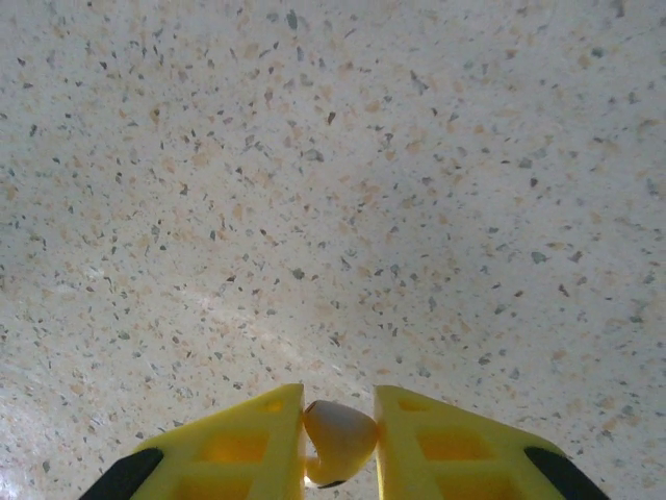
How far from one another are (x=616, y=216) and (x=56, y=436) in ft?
0.693

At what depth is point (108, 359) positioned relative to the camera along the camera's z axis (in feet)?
0.490

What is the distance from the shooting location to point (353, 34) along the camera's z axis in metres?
0.114

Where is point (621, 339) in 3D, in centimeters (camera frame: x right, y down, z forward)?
(8.2, 2.4, 11.5)

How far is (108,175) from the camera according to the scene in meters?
0.136

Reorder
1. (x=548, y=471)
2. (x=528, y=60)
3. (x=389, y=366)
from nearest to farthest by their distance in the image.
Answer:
(x=548, y=471)
(x=528, y=60)
(x=389, y=366)

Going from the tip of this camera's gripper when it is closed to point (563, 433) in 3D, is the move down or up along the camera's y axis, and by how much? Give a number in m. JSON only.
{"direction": "down", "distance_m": 0.020}

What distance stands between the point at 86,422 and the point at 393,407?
0.138 metres

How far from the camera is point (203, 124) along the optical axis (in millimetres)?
127

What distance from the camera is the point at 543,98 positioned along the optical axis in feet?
0.353

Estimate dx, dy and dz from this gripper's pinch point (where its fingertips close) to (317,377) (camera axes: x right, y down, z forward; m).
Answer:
(-0.007, 0.006, 0.042)

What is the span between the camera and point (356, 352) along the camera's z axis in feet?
0.428

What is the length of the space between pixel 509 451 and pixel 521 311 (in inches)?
2.56

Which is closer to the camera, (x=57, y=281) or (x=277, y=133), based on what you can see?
(x=277, y=133)

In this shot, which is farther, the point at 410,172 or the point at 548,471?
the point at 410,172

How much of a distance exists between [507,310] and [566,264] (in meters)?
0.021

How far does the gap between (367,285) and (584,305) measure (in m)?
0.062

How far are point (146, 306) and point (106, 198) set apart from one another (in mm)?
39

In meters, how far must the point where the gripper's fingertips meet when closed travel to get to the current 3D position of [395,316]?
0.040

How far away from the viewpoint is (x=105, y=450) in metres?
0.157

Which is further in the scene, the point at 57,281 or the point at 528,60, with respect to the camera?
the point at 57,281

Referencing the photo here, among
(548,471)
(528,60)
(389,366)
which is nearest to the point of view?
(548,471)

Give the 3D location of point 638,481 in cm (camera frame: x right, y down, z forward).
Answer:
(9.1, 6.8, 12.1)

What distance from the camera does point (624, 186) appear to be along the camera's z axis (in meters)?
0.108

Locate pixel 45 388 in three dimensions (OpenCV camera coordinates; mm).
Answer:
(-113, 52, 157)

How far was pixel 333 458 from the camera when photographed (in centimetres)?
8.6

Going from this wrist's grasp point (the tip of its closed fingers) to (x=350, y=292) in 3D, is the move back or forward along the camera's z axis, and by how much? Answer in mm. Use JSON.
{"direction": "forward", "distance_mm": 34}
